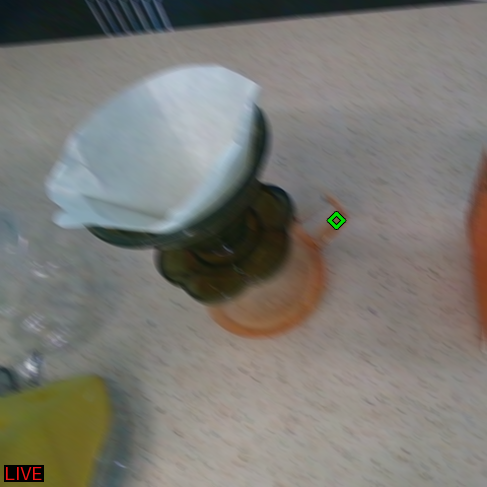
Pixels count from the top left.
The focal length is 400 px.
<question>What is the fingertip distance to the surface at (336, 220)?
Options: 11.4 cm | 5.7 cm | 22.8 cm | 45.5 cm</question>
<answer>22.8 cm</answer>
